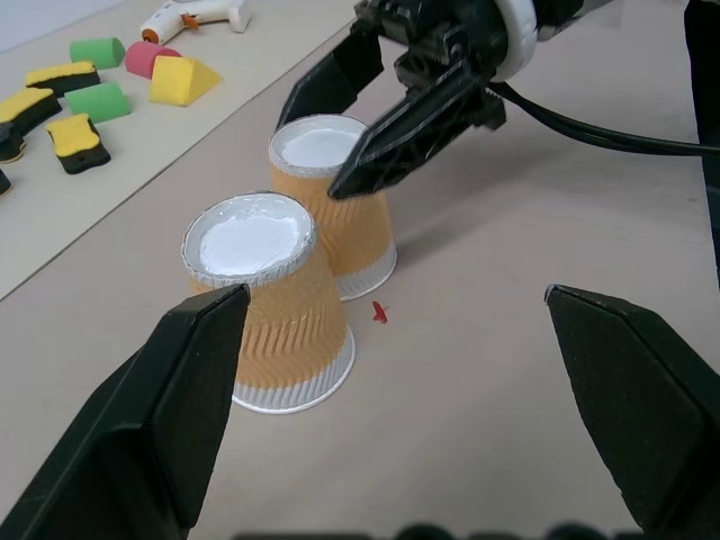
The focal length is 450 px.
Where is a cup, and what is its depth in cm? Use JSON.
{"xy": [255, 239], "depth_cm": 17.1}
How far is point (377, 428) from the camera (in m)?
0.201
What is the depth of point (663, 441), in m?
0.066
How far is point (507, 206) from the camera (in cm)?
30.1
